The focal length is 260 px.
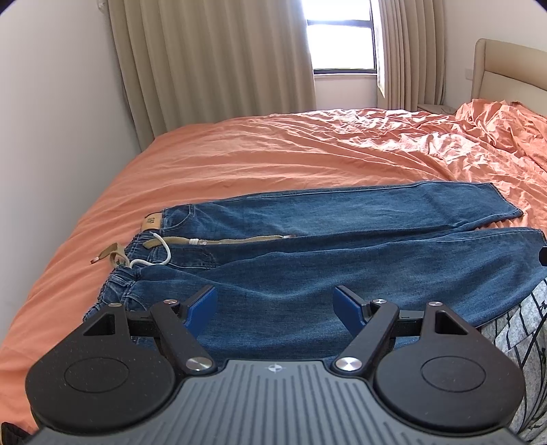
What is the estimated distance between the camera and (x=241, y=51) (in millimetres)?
1490

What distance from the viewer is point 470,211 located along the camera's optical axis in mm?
474

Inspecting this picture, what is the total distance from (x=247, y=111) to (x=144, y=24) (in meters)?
1.11

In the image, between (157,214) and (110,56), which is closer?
(157,214)

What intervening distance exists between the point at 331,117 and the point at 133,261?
40.75 inches

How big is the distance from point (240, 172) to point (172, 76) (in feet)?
4.68

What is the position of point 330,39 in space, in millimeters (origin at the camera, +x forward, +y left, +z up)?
(1650, -449, 1530)

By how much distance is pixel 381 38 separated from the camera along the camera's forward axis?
1.44 metres

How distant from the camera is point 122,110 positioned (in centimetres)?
157.6

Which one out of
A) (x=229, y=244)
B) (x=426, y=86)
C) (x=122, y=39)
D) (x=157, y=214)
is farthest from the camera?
(x=426, y=86)

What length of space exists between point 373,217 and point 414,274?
0.18 metres

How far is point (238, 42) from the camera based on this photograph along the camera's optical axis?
4.752 ft

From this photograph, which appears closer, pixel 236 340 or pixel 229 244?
pixel 236 340

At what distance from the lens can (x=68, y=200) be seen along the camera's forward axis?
1001mm

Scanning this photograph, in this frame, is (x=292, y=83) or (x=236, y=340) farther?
(x=292, y=83)

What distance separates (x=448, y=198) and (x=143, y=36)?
2.09 m

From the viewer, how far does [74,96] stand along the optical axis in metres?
0.99

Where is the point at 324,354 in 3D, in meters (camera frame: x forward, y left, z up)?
(0.282, -0.060, -0.151)

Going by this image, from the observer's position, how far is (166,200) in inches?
24.98

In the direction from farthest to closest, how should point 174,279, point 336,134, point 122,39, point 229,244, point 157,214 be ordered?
point 122,39, point 336,134, point 157,214, point 229,244, point 174,279

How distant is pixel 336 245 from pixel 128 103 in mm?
2034

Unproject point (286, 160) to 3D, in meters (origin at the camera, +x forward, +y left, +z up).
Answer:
(0.762, -0.036, 0.204)

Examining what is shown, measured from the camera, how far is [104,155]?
134.9 cm
